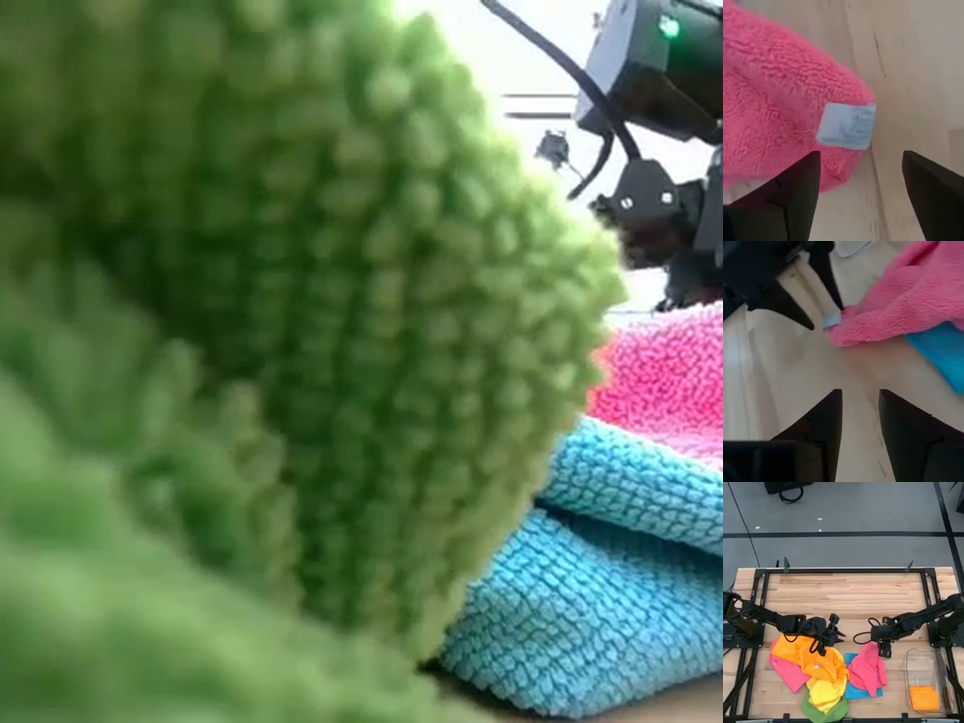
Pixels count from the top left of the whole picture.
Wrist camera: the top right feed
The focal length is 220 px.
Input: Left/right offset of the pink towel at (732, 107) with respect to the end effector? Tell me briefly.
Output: About 67mm to the left, I think.
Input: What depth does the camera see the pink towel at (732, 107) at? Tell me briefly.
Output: Roughly 108mm.
